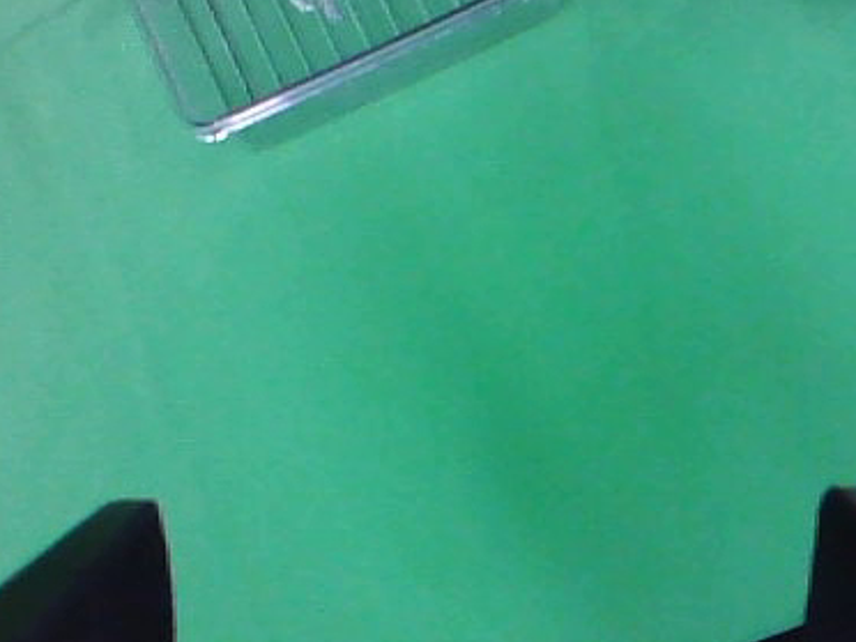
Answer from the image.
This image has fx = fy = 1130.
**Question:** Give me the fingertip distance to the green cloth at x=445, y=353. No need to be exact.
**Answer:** 25 cm

